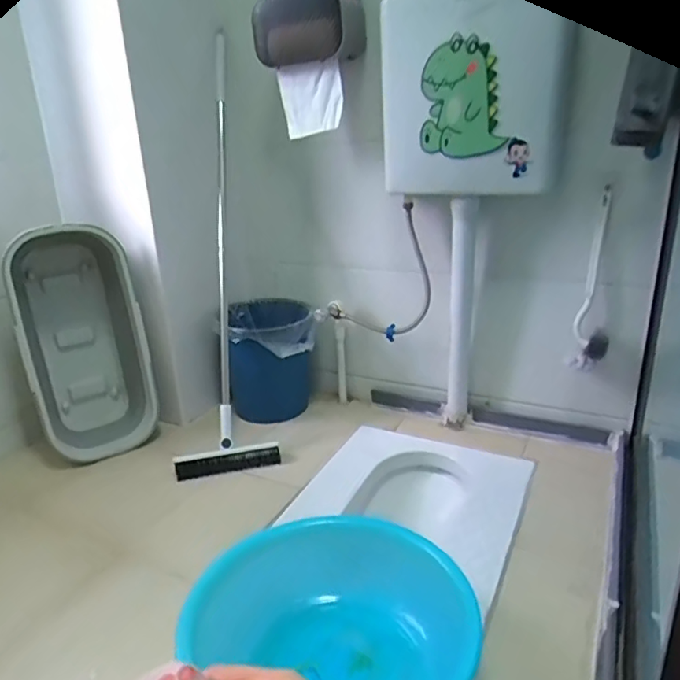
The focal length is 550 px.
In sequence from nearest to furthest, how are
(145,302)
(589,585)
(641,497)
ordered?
(589,585) → (641,497) → (145,302)

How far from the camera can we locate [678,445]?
117.0 centimetres

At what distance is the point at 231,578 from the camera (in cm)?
77.7

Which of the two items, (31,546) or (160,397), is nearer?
(31,546)

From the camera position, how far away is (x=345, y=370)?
1.501m

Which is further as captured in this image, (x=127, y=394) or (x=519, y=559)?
(x=127, y=394)

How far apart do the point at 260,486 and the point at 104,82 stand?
0.911m

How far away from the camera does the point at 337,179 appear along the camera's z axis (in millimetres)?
1275

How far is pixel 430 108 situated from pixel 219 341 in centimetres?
70.8

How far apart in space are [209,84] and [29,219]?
0.566 metres

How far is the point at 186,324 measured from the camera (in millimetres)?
1336

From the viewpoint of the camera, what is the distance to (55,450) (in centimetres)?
130.9

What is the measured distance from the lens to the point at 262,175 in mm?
1387

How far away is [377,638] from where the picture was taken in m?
0.780

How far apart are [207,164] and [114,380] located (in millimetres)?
612

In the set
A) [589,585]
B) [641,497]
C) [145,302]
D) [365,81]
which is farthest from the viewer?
[145,302]

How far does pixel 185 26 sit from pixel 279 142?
0.315 m

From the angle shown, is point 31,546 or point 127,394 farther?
point 127,394

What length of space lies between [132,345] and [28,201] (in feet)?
1.435

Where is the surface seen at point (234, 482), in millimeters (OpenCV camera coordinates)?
(-233, 314, 1215)

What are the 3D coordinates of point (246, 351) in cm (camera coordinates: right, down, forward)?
(-22.6, 2.8, 132.8)

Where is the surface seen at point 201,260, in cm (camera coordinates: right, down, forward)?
(-31.8, -18.4, 126.4)

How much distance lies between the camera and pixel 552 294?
1185 millimetres
